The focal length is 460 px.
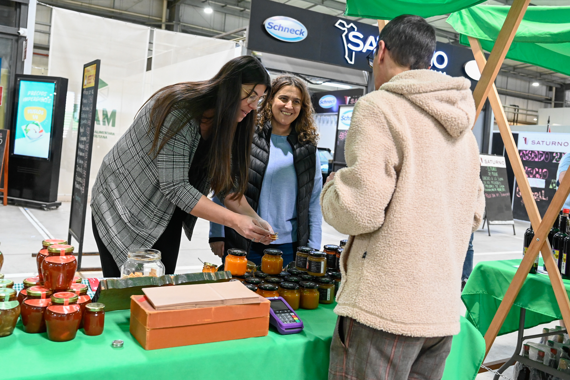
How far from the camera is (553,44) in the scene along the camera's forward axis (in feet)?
10.5

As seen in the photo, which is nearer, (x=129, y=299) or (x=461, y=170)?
(x=461, y=170)

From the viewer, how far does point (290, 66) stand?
643cm

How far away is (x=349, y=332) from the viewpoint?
1197 millimetres

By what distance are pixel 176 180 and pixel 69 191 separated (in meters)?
7.15

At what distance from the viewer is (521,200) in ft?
32.6

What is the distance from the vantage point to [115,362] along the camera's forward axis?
1.09 m

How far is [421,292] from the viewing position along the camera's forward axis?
43.9 inches

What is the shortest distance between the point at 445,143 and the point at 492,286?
2.07 meters

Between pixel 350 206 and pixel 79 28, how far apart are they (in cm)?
783

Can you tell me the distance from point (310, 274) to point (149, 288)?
69 centimetres

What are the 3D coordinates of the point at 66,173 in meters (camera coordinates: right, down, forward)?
(-3.76, -0.28, 7.86)

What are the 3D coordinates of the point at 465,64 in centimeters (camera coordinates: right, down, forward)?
(303, -211, 770)

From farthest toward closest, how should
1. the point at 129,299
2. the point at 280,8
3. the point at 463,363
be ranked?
the point at 280,8
the point at 463,363
the point at 129,299

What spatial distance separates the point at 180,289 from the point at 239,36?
15.5 m

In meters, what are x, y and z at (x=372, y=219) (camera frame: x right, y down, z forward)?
(0.21, 0.07, 1.09)

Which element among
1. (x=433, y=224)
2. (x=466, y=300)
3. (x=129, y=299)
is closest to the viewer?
(x=433, y=224)

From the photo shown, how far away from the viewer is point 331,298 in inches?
68.6

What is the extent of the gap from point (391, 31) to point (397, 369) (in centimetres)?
88

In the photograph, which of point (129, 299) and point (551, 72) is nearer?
point (129, 299)

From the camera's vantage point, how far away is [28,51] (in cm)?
721

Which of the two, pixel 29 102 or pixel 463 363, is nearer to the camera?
pixel 463 363

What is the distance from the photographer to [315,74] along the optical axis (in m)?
6.71
